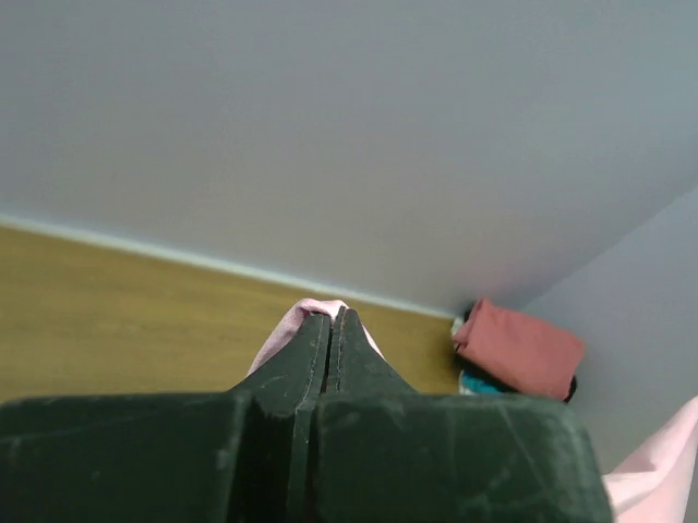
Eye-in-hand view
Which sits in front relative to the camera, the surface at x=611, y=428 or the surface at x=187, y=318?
the surface at x=187, y=318
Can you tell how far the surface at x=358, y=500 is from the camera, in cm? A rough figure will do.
3 cm
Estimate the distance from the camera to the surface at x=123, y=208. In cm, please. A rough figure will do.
67 cm
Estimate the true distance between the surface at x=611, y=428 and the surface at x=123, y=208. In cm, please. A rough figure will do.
102 cm
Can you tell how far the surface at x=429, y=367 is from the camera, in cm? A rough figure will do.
92 cm
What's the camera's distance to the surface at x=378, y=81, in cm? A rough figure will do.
57 cm
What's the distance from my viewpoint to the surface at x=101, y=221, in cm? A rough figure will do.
68 cm
